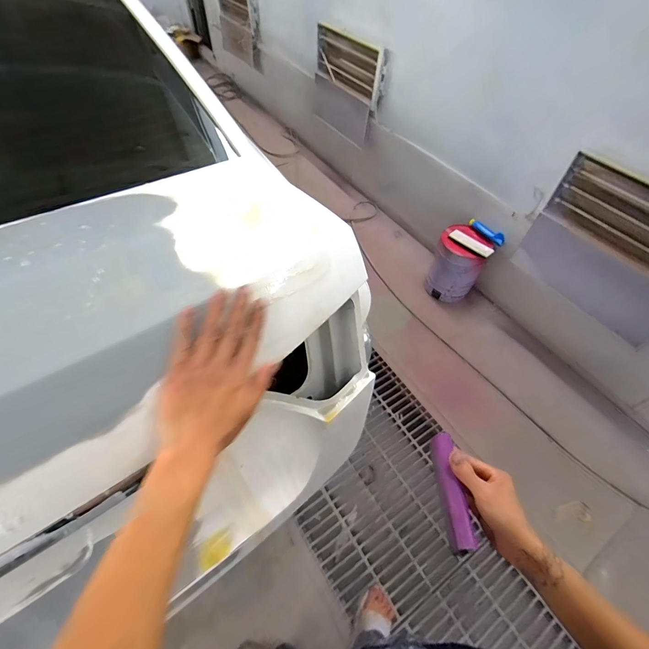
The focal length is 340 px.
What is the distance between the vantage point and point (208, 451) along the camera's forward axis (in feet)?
1.130

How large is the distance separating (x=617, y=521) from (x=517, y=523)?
4.388ft

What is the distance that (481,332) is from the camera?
5.934 feet

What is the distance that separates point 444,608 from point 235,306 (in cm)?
132.4

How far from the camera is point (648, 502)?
4.405 feet

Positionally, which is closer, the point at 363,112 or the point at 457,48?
the point at 457,48

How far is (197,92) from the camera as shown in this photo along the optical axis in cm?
79.5

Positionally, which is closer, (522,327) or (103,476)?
(103,476)

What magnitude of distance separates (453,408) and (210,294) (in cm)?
139.8

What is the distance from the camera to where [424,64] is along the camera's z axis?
168.3 centimetres

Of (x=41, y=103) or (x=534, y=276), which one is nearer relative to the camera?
(x=41, y=103)

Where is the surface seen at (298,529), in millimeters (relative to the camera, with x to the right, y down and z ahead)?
(-94, 749, 1252)

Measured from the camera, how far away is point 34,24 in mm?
1064

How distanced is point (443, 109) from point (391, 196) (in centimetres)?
54.5

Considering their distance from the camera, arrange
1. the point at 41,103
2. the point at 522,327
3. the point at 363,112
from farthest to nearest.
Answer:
the point at 363,112, the point at 522,327, the point at 41,103

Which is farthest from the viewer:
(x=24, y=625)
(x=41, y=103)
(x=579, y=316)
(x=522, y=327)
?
(x=522, y=327)

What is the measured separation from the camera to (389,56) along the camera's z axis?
181.8 centimetres

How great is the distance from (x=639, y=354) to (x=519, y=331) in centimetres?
45.2

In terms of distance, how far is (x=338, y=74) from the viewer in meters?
2.078

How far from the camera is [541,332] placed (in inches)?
64.45

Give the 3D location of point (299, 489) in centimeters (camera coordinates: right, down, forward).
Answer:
(-3.9, 25.8, 53.8)

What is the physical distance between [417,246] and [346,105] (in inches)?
37.20

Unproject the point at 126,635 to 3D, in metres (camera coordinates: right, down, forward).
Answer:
(-0.141, 0.221, 0.244)
